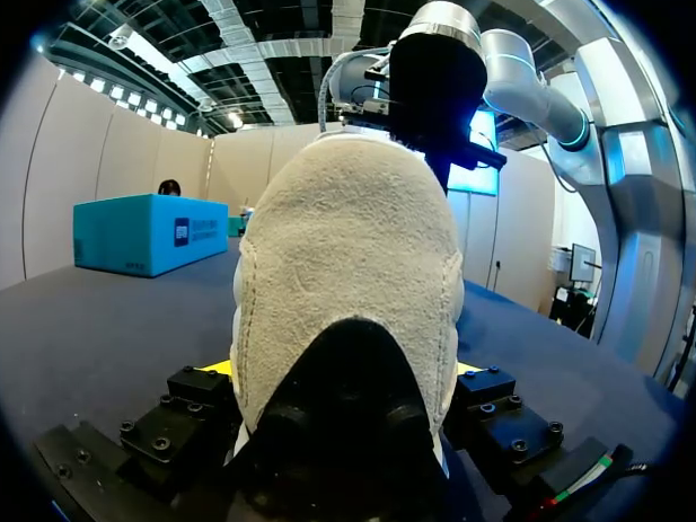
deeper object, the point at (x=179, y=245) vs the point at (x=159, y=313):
The point at (x=179, y=245)
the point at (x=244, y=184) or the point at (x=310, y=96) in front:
The point at (x=244, y=184)
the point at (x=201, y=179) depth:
2.3 m
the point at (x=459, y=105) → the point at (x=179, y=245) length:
0.5 m
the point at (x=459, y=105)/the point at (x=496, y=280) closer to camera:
The point at (x=459, y=105)
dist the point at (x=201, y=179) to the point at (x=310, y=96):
3.5 m
